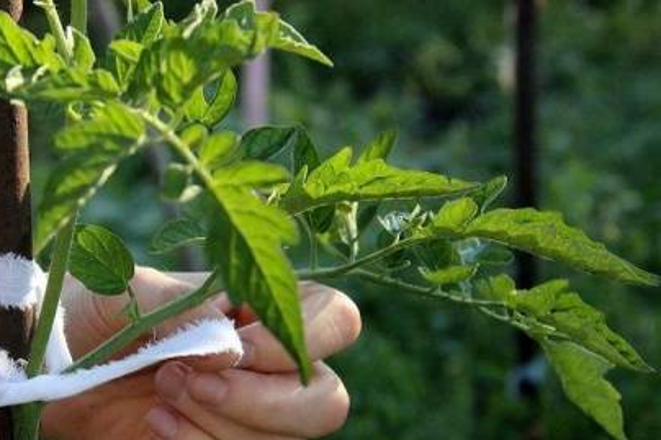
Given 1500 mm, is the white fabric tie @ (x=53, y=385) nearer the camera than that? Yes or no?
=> yes
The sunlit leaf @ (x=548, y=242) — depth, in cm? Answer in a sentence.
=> From the viewpoint of this photo, the sunlit leaf @ (x=548, y=242) is 84.1 cm away.
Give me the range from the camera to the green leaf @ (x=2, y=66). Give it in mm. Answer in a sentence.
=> Relative to the camera, the green leaf @ (x=2, y=66) sits at a depth of 762 mm.
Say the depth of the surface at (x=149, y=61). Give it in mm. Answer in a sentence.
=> The surface at (x=149, y=61) appears at a camera distance of 757 mm.
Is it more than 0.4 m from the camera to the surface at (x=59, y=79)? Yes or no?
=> yes
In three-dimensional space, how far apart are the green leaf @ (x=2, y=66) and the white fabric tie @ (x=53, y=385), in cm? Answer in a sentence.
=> A straight line from the green leaf @ (x=2, y=66) to the white fabric tie @ (x=53, y=385) would be 13.8 cm long.
